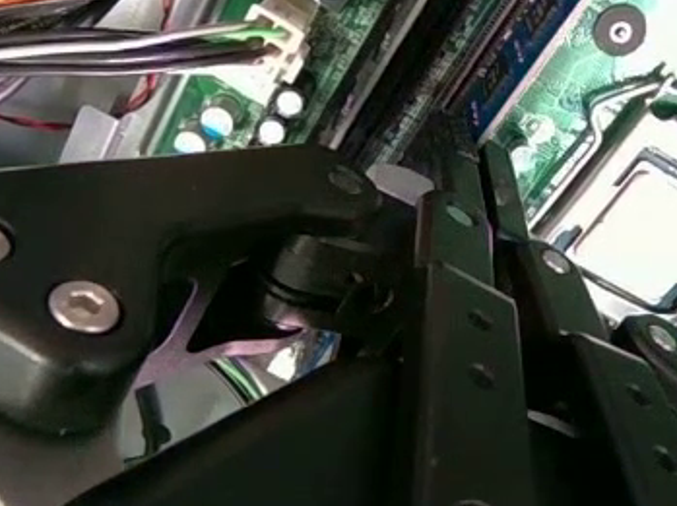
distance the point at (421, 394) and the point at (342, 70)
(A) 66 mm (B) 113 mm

B

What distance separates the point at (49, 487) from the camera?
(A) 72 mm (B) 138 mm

A

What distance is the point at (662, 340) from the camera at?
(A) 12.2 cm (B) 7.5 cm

A

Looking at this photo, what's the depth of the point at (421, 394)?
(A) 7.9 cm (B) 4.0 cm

A

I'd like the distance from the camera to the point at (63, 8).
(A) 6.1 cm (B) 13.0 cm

B

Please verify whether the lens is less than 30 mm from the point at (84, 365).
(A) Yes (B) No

B

